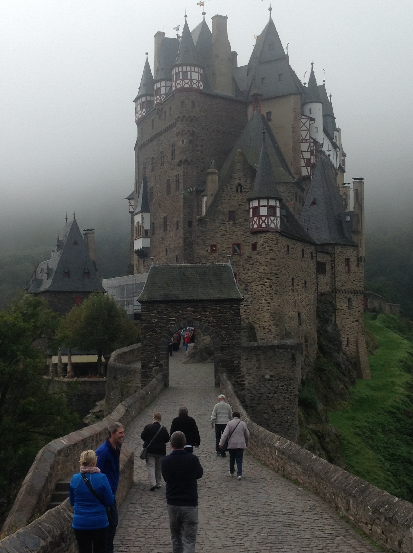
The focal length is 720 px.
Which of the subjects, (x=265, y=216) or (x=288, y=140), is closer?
(x=265, y=216)

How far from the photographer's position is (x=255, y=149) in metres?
51.5

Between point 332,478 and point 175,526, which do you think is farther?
point 332,478

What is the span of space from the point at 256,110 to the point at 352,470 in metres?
30.1

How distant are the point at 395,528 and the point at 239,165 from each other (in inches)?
1396

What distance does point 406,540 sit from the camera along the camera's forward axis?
8.38 meters

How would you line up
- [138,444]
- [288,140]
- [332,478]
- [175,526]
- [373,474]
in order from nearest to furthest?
1. [175,526]
2. [332,478]
3. [138,444]
4. [373,474]
5. [288,140]

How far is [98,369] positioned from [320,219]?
58.5 ft

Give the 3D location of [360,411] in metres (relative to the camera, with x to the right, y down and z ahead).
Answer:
(9.08, 7.97, 42.62)

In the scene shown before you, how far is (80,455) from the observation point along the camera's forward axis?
12453 mm

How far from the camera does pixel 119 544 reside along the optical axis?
355 inches

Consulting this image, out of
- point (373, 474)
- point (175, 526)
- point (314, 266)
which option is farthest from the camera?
point (314, 266)

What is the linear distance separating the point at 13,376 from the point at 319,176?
95.7 feet

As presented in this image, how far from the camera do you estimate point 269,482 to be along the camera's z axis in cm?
1291

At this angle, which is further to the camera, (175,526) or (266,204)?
(266,204)

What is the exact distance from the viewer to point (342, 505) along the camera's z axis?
412 inches

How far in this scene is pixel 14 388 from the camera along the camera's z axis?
29.4 metres

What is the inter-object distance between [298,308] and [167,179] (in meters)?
20.5

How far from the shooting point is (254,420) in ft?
102

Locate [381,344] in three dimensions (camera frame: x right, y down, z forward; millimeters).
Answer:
(13916, 5385, 57469)

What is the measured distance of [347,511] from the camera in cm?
1022

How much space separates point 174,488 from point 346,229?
4213 cm

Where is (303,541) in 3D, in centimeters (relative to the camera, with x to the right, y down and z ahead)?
(125, 340, 929)
